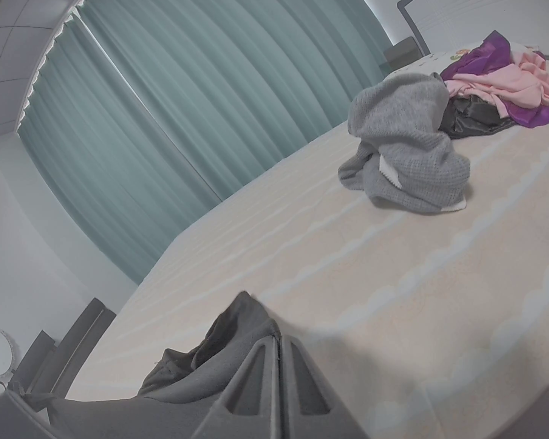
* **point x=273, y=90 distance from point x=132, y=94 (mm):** 1081
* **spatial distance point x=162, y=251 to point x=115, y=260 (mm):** 729
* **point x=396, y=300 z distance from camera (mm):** 124
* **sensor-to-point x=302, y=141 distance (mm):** 1327
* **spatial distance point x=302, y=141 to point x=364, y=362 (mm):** 1387
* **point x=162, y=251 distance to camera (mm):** 1829
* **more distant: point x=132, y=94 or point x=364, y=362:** point x=132, y=94
